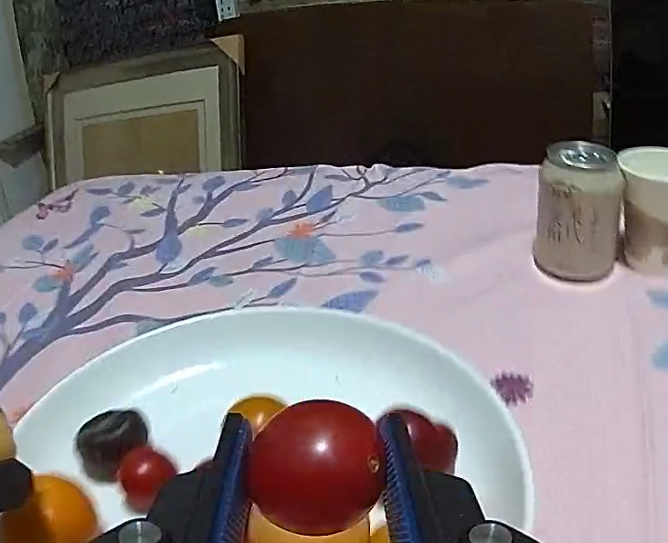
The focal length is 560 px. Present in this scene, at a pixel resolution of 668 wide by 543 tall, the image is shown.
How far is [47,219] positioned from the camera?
61.1cm

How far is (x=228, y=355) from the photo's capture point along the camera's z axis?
1.093 feet

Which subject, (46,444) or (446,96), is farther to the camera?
(446,96)

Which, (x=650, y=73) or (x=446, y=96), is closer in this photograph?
(x=650, y=73)

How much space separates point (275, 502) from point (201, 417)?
0.210m

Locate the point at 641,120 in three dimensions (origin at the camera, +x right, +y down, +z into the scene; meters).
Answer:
(0.647, -0.321, 1.031)

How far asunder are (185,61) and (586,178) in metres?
1.212

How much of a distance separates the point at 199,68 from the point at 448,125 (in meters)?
0.624

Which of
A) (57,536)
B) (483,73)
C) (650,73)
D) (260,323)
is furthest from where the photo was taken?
(483,73)

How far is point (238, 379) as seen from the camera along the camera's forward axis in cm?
32.4

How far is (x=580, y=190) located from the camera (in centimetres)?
36.0

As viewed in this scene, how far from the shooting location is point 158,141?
4.575 feet

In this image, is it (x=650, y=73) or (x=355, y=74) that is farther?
(x=355, y=74)

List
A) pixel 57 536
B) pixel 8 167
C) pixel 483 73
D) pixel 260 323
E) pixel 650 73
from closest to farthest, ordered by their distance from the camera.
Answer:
pixel 57 536 < pixel 260 323 < pixel 650 73 < pixel 483 73 < pixel 8 167

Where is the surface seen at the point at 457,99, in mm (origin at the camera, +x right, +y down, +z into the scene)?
(281, -391, 1218)

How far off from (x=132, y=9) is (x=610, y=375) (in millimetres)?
1574

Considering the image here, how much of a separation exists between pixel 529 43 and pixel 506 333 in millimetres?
994

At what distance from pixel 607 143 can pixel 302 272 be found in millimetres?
999

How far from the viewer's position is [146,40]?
1.459m

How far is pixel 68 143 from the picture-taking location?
1.475 m

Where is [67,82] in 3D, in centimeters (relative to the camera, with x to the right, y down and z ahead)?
(-77.5, -55.8, 145.2)

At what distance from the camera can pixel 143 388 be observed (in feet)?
1.031

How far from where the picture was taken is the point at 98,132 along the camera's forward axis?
144.1 cm
